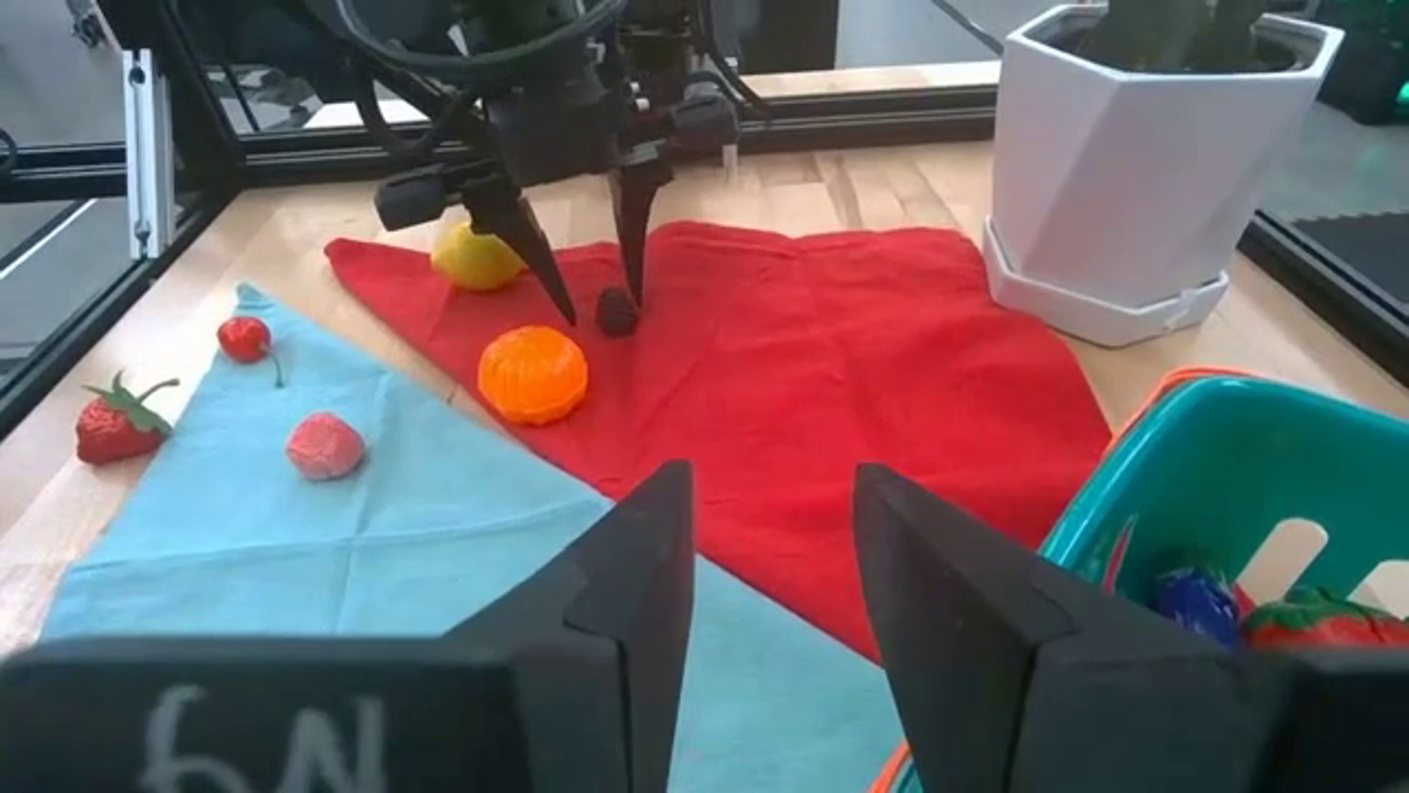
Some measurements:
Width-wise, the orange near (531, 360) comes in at 5.3 cm.
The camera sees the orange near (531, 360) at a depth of 34.8 cm.
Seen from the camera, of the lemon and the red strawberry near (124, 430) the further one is the lemon.
